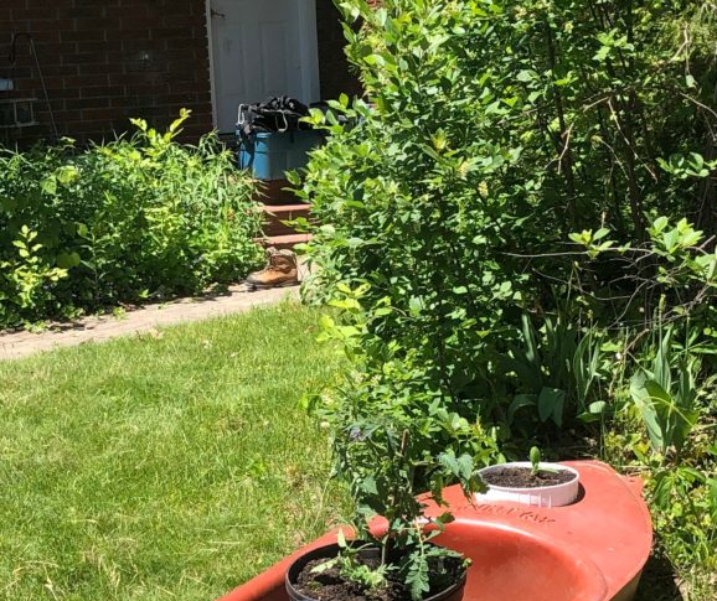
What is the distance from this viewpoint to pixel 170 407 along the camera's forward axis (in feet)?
20.4

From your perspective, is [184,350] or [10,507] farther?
[184,350]

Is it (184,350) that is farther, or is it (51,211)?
(51,211)

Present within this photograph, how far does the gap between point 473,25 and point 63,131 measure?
7.48m

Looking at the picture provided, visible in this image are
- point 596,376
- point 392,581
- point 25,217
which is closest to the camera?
point 392,581

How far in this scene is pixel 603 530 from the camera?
13.3 ft

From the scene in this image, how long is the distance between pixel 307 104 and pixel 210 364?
6.36 metres

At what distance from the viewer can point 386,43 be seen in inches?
194

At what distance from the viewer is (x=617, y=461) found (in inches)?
199

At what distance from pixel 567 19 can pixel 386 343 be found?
1303 mm

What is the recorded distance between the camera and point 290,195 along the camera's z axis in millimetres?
11365

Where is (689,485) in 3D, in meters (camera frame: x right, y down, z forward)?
(1.06, 0.59, 4.49)

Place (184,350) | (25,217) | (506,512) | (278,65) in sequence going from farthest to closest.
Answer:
(278,65) > (25,217) > (184,350) > (506,512)

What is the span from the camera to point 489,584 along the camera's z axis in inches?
162

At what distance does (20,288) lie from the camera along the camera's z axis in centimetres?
829

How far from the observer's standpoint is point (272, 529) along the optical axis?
15.9ft

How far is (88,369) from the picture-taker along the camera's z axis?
22.7 feet

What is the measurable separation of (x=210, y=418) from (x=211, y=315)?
231cm

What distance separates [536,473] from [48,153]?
6.82 m

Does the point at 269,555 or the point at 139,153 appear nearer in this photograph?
the point at 269,555

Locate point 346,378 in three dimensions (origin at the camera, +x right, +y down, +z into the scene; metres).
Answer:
(-0.04, 0.28, 5.06)

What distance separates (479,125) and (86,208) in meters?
4.49

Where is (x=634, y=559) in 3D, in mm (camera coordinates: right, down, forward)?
(770, 722, 3886)
